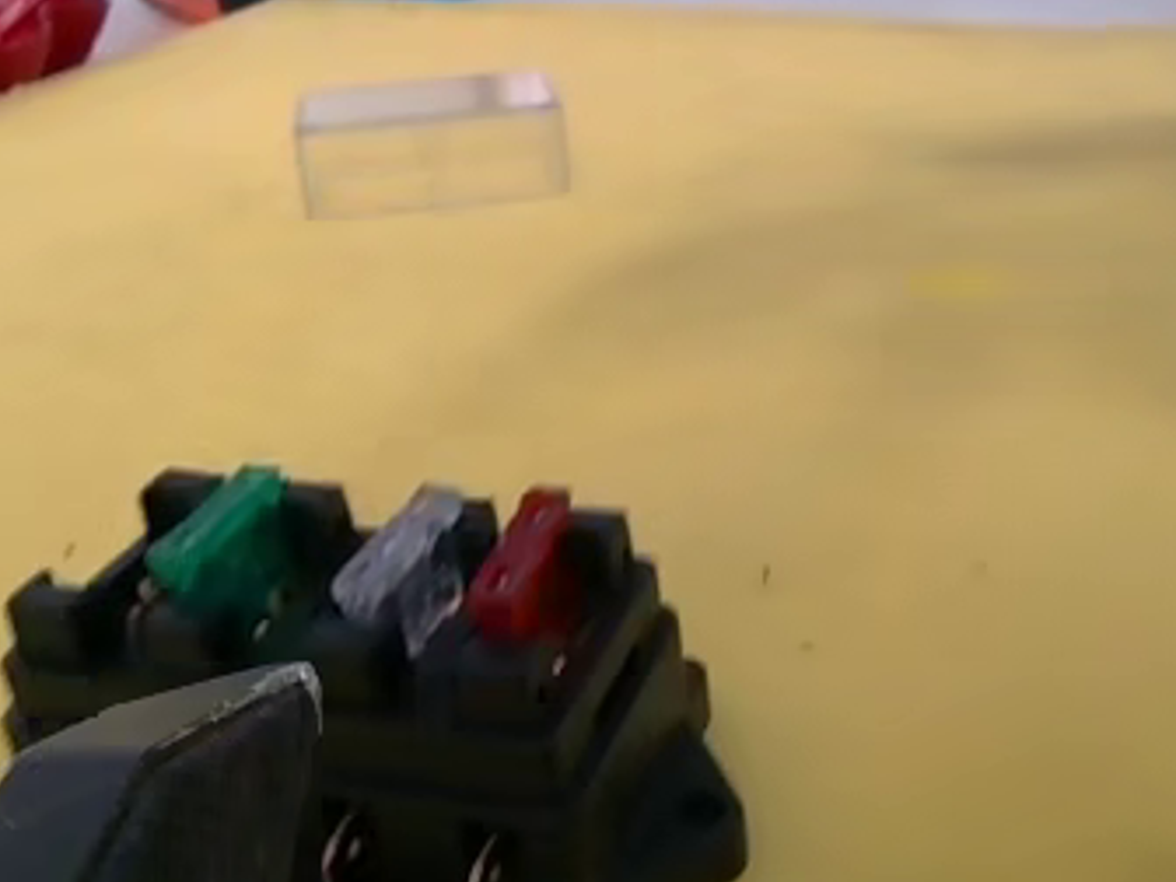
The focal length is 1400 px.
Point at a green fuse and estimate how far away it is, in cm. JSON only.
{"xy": [218, 537], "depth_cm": 13.9}
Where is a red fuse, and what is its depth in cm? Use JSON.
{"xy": [523, 565], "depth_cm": 13.0}
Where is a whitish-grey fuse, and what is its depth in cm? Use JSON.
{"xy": [404, 558], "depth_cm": 13.4}
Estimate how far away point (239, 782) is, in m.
0.086
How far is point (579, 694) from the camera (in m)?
0.128
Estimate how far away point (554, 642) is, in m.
0.131
